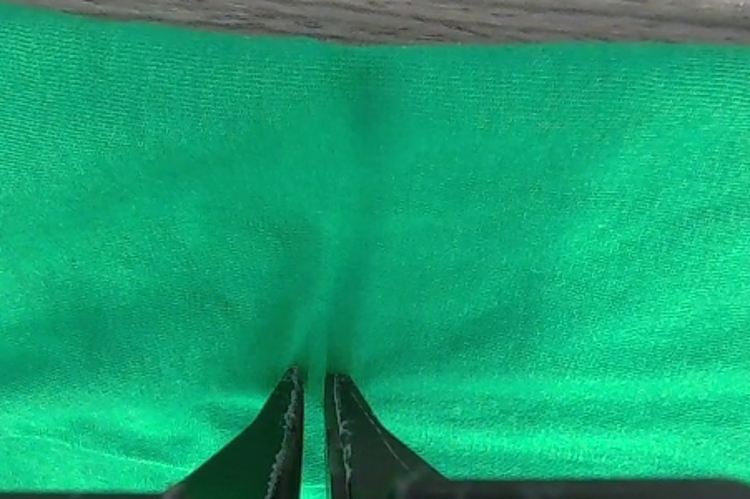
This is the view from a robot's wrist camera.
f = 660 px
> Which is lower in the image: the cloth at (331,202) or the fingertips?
In the image, the fingertips appear lower than the cloth at (331,202).
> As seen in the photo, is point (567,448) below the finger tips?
Yes.
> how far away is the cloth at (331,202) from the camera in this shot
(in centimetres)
The camera is 12.5 centimetres from the cloth at (331,202).
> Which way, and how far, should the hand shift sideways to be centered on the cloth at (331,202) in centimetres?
From here, 0.3 centimetres to the right.
